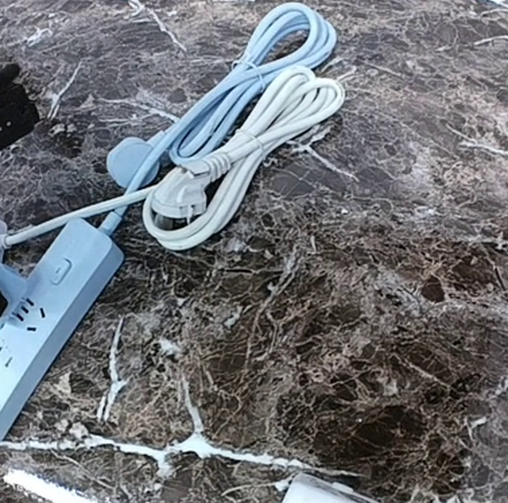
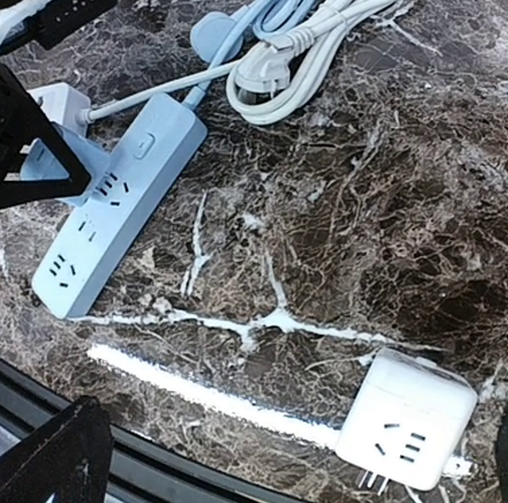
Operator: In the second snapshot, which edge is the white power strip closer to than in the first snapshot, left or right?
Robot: right
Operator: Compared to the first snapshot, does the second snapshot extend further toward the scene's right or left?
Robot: left
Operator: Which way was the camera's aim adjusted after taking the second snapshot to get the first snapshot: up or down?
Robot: up
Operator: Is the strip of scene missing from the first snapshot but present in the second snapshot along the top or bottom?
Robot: bottom
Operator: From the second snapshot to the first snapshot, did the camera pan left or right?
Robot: right
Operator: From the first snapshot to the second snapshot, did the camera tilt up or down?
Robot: down
